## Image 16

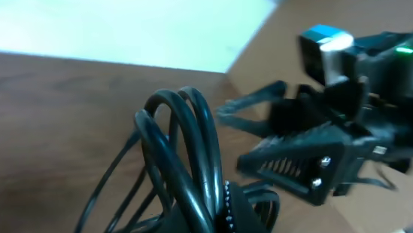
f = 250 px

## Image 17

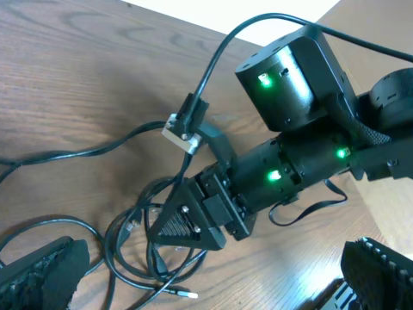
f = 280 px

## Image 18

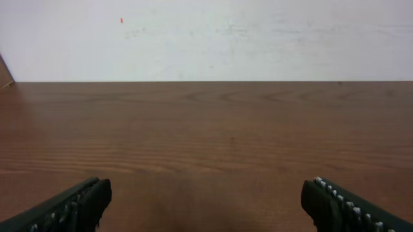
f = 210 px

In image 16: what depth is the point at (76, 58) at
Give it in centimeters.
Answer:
The camera is 63.8 cm from the point at (76, 58).
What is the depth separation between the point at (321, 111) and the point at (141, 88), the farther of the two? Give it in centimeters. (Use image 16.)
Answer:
The point at (141, 88) is 48.9 cm farther back.
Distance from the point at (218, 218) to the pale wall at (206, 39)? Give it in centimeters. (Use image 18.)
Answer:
Looks like 45.2 cm.
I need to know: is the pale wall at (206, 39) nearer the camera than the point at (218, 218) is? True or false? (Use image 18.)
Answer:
False.
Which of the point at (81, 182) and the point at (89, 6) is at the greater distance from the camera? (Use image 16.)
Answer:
That would be the point at (89, 6).
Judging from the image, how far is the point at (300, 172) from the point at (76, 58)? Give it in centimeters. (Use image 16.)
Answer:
About 64.0 cm, straight-line.
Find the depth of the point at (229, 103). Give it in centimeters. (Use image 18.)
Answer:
The point at (229, 103) sits about 51.3 cm away.
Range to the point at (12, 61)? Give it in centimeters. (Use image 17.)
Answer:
Depth: 40.4 cm.
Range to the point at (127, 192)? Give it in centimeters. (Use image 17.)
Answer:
Close to 41.6 cm.
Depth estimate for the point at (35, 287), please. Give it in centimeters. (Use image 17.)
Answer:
7.6 cm, roughly.
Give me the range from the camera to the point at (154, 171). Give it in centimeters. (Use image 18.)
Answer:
Looks like 32.6 cm.
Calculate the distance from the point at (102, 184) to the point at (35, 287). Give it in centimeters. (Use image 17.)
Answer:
roughly 33.9 cm
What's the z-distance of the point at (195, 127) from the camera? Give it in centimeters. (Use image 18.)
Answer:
Maybe 42.6 cm.
